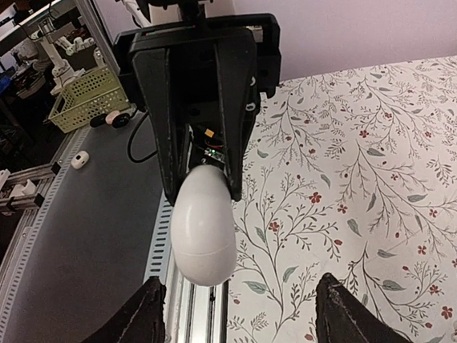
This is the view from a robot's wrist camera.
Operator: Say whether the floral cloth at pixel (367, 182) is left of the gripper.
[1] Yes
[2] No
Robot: 2
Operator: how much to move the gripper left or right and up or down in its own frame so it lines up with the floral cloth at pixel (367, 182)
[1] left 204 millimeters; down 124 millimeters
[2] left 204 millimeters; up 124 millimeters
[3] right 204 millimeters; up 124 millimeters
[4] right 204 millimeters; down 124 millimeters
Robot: 4
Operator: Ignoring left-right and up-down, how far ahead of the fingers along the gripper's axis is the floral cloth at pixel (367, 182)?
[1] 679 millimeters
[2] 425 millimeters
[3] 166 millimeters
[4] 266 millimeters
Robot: 4
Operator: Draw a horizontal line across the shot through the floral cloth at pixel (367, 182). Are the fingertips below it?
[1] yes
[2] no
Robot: 1
